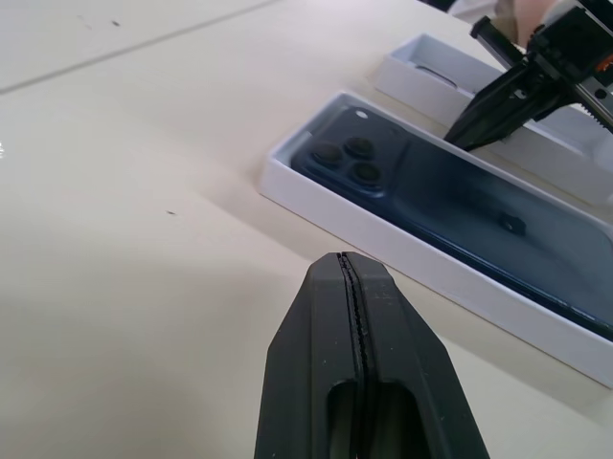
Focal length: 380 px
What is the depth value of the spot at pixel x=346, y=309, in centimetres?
Around 7.0 cm
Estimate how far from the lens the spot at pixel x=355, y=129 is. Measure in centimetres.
Around 20.2 cm
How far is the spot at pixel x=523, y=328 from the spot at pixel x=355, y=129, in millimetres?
Around 124 mm
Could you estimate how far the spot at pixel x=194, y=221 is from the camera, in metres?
Around 0.160 m
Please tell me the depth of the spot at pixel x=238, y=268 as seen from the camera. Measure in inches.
Around 5.9 in
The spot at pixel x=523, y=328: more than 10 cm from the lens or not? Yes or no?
Yes
